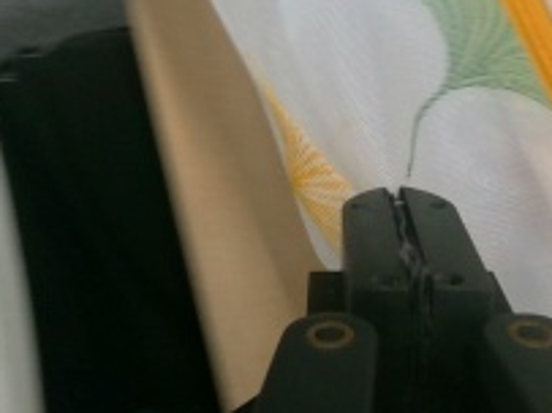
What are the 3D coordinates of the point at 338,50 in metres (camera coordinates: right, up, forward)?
(0.021, 0.052, 0.196)

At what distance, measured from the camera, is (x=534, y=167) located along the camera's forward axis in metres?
0.184

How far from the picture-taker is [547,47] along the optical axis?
19.6cm

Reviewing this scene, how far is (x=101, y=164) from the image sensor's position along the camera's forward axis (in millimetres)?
276

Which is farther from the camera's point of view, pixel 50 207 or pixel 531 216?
pixel 50 207

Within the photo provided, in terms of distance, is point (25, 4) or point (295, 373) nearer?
point (295, 373)

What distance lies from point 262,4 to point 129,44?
131 millimetres

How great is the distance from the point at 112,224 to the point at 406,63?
5.69 inches

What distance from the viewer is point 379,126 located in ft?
0.620

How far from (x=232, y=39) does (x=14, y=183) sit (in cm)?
12.9

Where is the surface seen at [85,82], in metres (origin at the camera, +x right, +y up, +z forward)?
(-0.091, 0.060, 0.298)

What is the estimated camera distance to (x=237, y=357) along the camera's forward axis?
17.1 centimetres

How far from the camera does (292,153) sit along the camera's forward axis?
189 mm

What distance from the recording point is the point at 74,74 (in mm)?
303

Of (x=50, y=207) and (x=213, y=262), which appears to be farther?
(x=50, y=207)

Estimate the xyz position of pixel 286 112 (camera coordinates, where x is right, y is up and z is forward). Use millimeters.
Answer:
(4, 30, 192)

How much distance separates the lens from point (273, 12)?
201mm

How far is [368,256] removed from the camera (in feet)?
0.287

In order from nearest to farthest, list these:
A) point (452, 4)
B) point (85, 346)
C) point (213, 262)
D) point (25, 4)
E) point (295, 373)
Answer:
1. point (295, 373)
2. point (213, 262)
3. point (452, 4)
4. point (85, 346)
5. point (25, 4)

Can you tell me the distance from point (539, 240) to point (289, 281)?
0.260 ft

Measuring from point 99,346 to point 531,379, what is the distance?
0.701ft

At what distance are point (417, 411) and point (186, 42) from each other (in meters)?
0.153

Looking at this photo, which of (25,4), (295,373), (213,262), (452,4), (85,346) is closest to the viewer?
(295,373)
